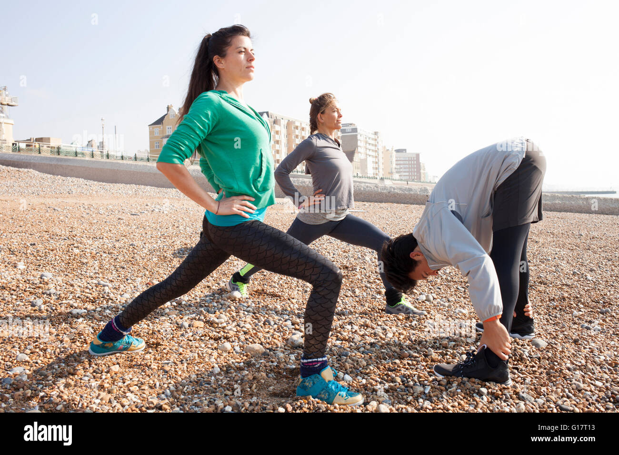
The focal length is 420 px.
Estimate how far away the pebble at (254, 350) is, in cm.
330.3
